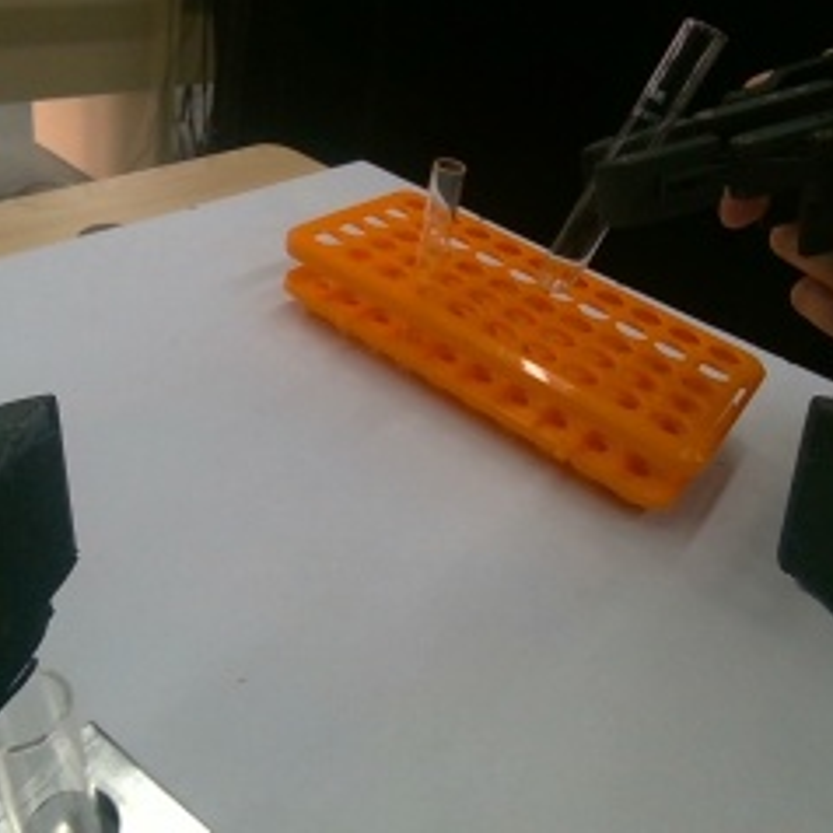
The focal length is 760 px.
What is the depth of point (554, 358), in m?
0.365
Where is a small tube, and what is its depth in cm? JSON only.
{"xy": [446, 173], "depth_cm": 35.2}
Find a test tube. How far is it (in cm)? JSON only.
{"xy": [698, 40], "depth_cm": 24.4}
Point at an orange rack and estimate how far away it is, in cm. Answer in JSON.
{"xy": [600, 376], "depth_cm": 35.8}
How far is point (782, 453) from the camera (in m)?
0.420
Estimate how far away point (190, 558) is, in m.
0.292
